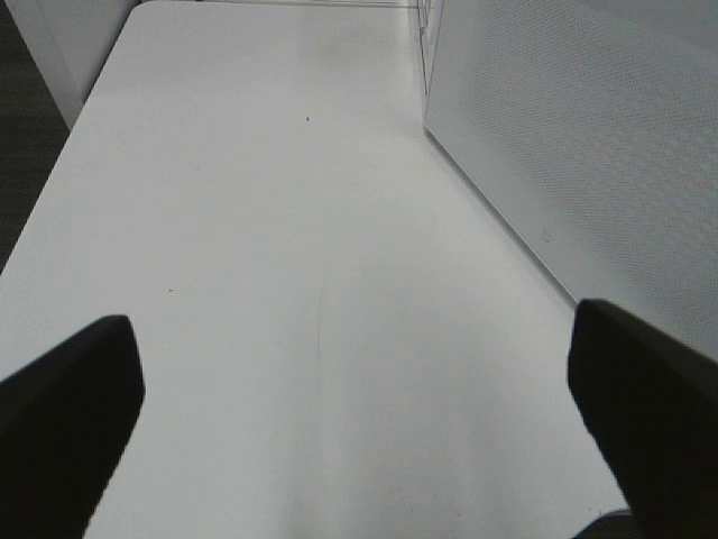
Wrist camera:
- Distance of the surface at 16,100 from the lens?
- About 185.6 cm.
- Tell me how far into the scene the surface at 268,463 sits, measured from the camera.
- About 35.3 cm.
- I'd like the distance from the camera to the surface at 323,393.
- About 38.3 cm.
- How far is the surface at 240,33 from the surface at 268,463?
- About 51.2 cm.
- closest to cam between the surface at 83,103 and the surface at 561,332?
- The surface at 561,332.
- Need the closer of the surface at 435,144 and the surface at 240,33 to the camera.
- The surface at 435,144.
